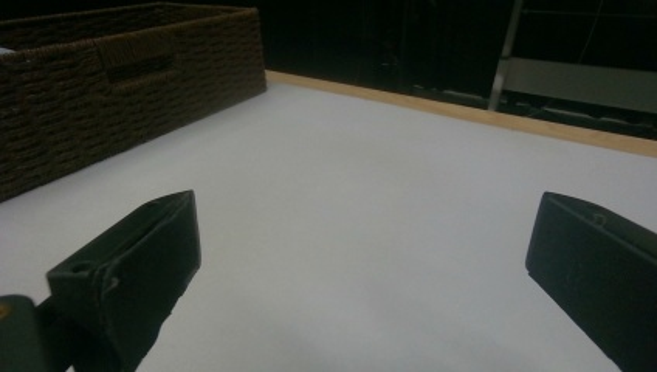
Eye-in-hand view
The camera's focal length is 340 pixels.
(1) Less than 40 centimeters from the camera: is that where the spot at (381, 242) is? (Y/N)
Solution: Y.
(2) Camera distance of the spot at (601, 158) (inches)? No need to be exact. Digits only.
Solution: 13
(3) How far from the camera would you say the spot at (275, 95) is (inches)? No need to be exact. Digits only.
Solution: 21
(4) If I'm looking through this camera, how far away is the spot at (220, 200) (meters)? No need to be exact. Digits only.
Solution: 0.31
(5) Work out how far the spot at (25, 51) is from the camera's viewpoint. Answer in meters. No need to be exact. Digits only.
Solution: 0.30
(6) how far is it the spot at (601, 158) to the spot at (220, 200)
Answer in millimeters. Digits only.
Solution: 381
